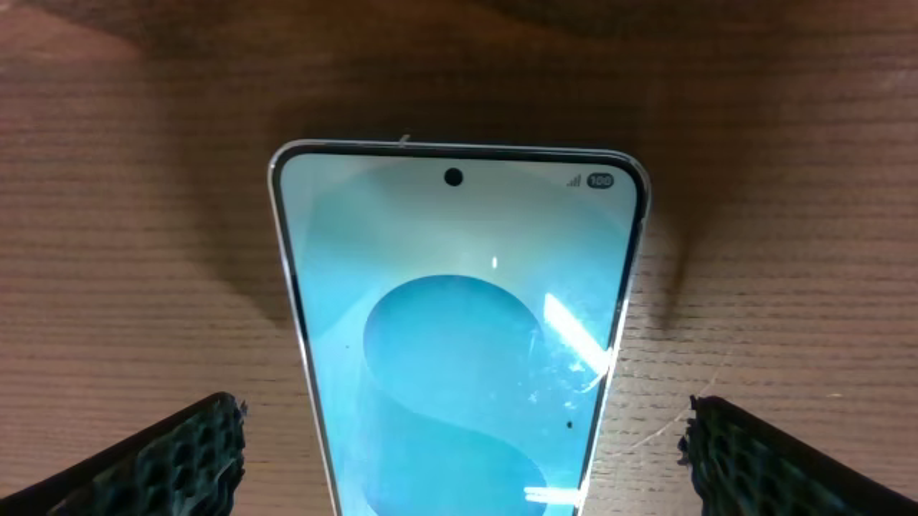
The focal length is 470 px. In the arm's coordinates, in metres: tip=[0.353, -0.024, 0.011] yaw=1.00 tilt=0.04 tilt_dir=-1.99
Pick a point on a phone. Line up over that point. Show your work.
Phone: pixel (459, 288)
Going straight down, the gripper lands at: (460, 379)
Gap right in the image: about -0.001 m
Gap up in the image: about 0.024 m
Image right, in the arm's axes = (cos(yaw), sin(yaw)) = (cos(1.00), sin(1.00)) = (0.540, 0.841)
Image up, in the arm's axes = (-sin(yaw), cos(yaw)) = (-0.841, 0.540)
Move = gap right * image right + gap up * image up = -0.001 * (0.540, 0.841) + 0.024 * (-0.841, 0.540) = (-0.021, 0.012) m
New position = tip + move = (0.353, -0.024) + (-0.021, 0.012) = (0.332, -0.012) m
Distance to move = sqrt((-0.021)^2 + 0.012^2) = 0.024 m
Lined up before moving (within 0.02 m)? 0.024 >= 0.02, so no
